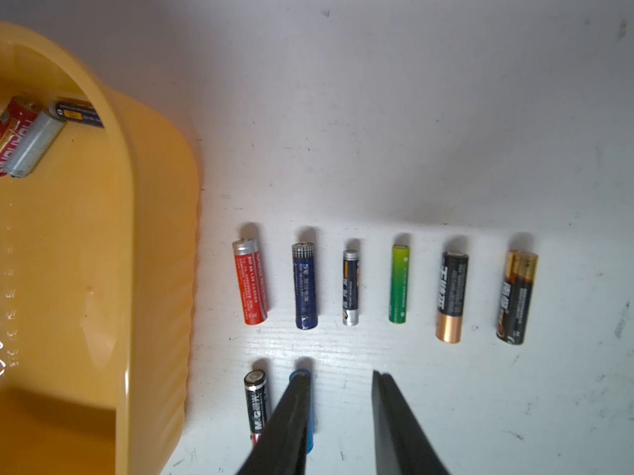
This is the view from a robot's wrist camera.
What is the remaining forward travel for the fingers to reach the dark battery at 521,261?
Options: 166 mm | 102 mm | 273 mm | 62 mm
62 mm
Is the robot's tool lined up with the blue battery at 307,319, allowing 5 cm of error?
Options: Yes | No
Yes
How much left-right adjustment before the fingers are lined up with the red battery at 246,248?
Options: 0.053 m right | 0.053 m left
0.053 m left
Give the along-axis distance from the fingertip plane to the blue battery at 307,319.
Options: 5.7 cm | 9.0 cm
5.7 cm
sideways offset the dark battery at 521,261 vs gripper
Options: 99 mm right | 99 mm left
99 mm right
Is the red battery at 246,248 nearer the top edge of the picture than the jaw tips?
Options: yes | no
yes
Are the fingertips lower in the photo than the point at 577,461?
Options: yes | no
no
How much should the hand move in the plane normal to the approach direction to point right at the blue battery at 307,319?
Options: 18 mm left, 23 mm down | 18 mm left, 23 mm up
18 mm left, 23 mm down
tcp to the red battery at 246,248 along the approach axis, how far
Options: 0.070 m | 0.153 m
0.070 m
